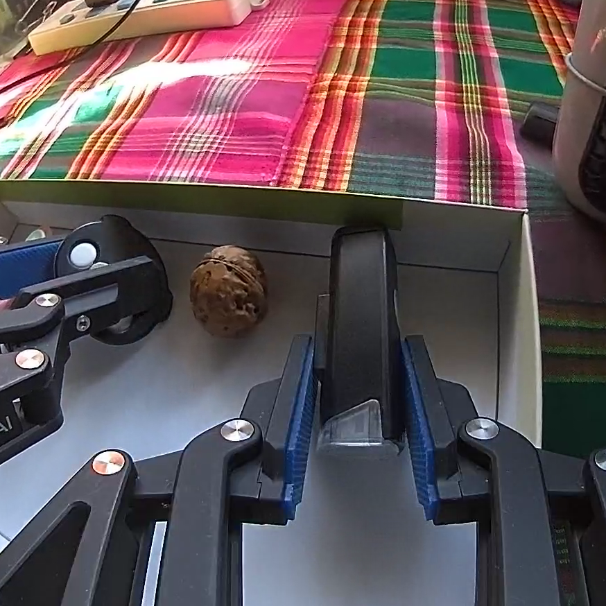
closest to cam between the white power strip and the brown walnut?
The brown walnut
